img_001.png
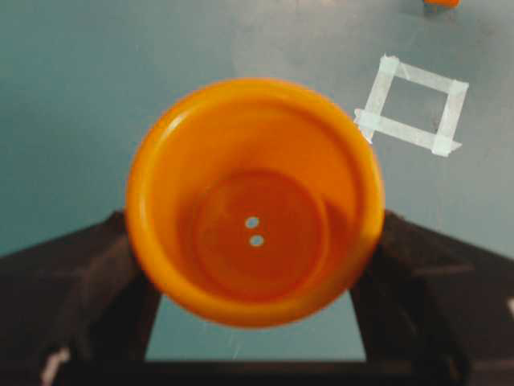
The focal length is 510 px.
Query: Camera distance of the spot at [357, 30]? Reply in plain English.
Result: The z-distance from the camera to the spot at [357, 30] is 0.379 meters.
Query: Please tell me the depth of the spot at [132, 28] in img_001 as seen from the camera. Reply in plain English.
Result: Looking through the camera, the spot at [132, 28] in img_001 is about 0.375 meters away.
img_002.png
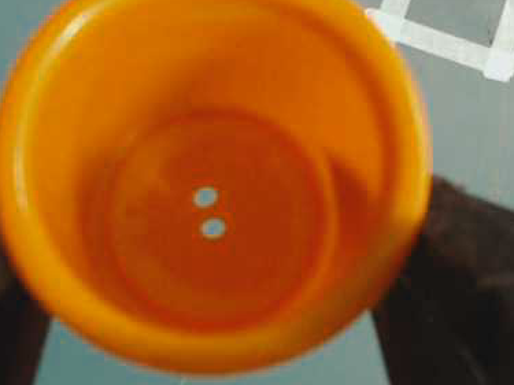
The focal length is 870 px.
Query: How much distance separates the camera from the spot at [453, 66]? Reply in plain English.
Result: The range from the camera to the spot at [453, 66] is 0.400 meters.
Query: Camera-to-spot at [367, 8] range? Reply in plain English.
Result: The distance from the camera to the spot at [367, 8] is 0.402 meters.
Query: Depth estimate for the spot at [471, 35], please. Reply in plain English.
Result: The picture puts the spot at [471, 35] at a depth of 0.403 meters.
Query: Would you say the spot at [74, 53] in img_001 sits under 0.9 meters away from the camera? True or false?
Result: True
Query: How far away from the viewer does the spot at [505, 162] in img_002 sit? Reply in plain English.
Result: From the look of it, the spot at [505, 162] in img_002 is 0.394 meters from the camera.
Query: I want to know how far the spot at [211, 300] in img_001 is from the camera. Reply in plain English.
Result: From the look of it, the spot at [211, 300] in img_001 is 0.111 meters from the camera.
